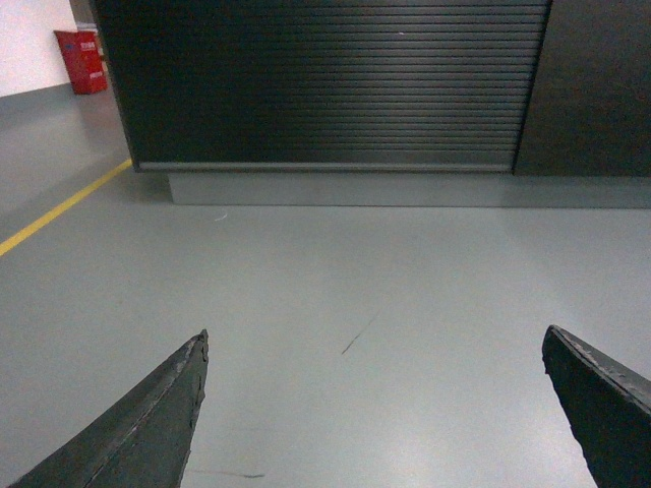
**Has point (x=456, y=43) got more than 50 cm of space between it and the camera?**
yes

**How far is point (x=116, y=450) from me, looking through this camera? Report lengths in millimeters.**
66

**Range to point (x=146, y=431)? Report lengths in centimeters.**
7.2

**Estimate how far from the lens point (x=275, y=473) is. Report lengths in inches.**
26.3

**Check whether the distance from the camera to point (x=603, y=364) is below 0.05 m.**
no

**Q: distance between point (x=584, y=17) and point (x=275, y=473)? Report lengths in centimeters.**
136.2

